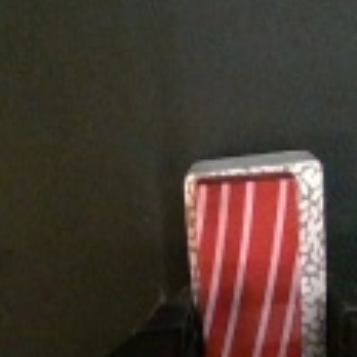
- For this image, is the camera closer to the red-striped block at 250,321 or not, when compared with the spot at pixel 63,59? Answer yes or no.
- Yes.
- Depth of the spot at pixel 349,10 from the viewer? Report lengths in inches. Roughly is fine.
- 5 in.
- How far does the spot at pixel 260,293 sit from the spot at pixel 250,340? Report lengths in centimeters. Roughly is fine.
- 1 cm.
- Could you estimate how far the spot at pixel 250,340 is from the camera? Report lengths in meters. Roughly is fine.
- 0.12 m.
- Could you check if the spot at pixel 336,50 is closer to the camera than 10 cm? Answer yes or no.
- No.
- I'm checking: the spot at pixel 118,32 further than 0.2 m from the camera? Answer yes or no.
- No.
